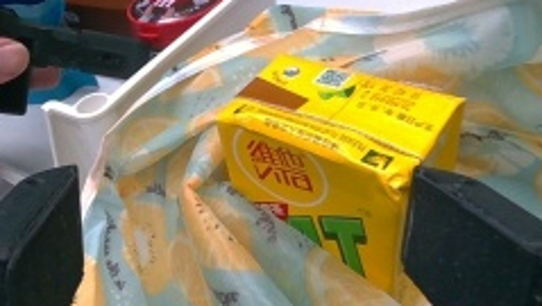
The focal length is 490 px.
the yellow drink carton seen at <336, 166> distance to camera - 13.9 centimeters.
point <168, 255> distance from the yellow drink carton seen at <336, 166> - 9.8 centimeters.
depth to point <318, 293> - 15.1 centimeters.
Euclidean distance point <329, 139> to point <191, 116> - 8.9 centimeters.
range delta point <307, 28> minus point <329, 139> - 7.2 centimeters.
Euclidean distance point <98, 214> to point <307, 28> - 11.7 centimeters.
